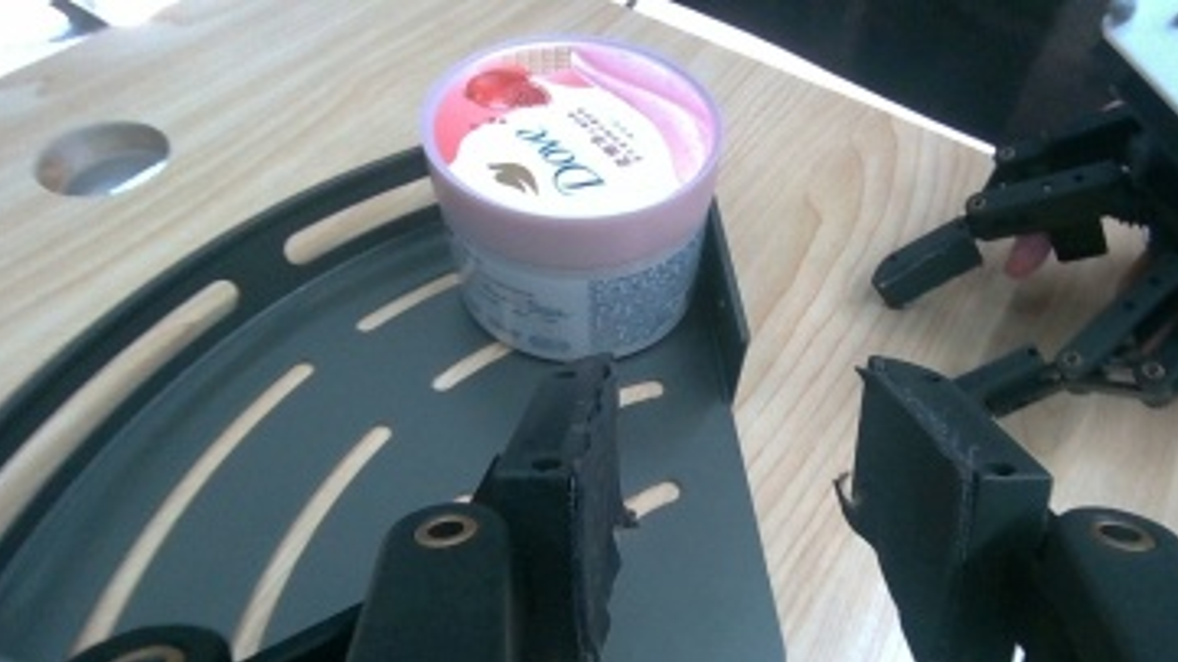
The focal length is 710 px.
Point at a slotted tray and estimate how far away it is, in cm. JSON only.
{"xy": [230, 487], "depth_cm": 22.2}
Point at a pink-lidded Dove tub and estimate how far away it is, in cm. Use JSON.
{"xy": [572, 197], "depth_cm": 20.6}
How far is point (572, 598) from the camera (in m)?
0.078
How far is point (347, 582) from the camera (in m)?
0.209
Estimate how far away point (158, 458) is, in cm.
22.5
